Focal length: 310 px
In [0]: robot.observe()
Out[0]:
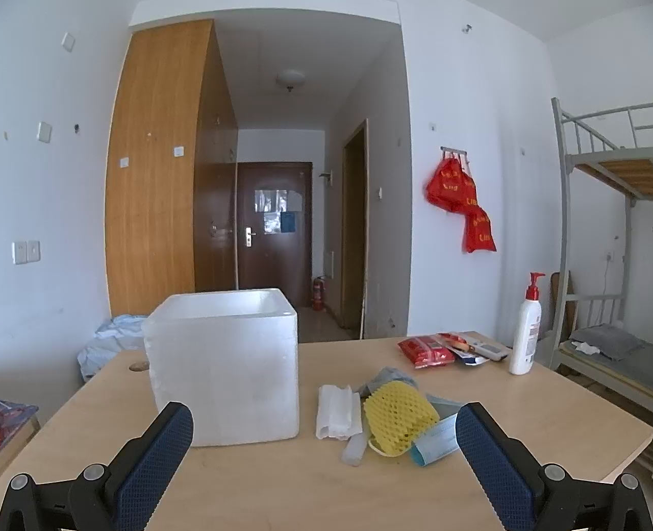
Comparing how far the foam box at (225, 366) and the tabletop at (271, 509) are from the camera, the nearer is the tabletop.
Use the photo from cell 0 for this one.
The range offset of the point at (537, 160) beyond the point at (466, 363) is 143.6 cm.
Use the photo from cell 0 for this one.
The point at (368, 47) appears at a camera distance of 206.0 cm.
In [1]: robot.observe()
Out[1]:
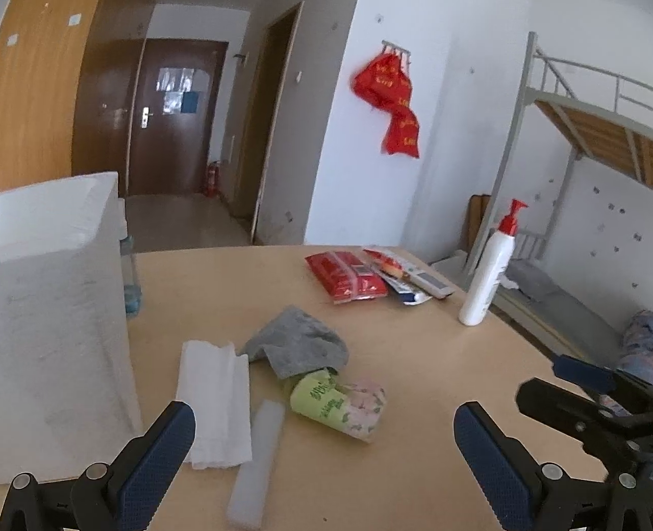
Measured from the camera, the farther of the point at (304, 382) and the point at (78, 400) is the point at (304, 382).
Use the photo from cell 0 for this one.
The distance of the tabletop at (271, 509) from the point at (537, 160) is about 267.7 cm.
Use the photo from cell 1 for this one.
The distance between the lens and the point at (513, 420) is 26.3 cm.
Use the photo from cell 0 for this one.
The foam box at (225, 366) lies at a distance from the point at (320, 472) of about 15.6 cm.
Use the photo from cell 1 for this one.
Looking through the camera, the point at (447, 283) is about 55.9 cm away.
